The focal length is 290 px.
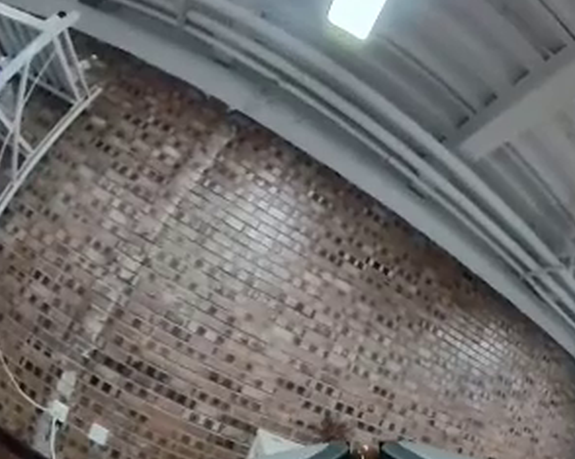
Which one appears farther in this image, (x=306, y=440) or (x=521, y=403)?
(x=521, y=403)

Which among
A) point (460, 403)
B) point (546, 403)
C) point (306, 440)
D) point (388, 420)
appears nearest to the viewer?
point (306, 440)

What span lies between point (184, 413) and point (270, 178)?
1394mm

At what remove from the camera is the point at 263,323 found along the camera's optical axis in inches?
61.33

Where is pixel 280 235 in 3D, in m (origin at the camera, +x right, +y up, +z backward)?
(-0.040, -0.032, -1.747)

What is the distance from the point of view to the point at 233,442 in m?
1.30

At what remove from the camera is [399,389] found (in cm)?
156.5

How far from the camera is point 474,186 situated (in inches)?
62.11

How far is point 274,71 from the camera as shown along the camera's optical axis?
178.3 centimetres

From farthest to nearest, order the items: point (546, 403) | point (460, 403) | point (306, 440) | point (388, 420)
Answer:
point (546, 403) → point (460, 403) → point (388, 420) → point (306, 440)

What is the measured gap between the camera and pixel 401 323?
5.645 ft

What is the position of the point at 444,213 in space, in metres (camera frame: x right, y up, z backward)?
(1.185, 0.162, -2.080)

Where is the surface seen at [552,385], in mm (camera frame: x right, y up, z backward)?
(2520, -1407, -1830)

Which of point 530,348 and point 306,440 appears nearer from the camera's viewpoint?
point 306,440

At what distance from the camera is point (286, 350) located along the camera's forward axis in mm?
1528

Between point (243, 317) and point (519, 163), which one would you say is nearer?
point (243, 317)

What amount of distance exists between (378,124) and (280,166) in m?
0.64

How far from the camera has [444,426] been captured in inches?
59.91

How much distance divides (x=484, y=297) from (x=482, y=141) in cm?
122.9

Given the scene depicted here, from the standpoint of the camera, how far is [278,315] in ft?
5.21

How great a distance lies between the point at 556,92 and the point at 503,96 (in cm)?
34.9

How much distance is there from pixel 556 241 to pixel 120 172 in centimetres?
307.1

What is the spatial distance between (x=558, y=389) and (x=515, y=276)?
1356 mm
